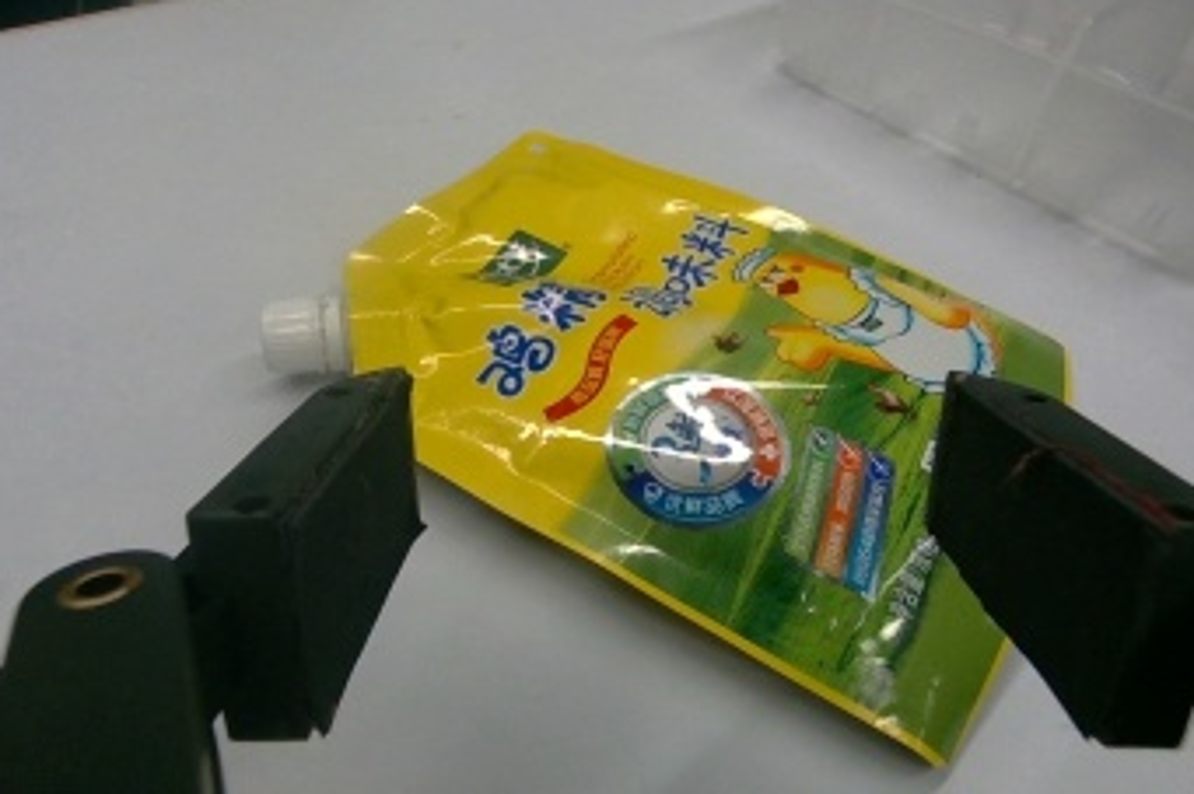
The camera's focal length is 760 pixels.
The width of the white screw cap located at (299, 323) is 2.0 cm.
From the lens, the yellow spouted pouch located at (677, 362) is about 19.5 cm away.
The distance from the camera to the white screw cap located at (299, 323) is 20.0 cm.
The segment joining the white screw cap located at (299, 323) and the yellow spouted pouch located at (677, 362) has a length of 10.0 cm.
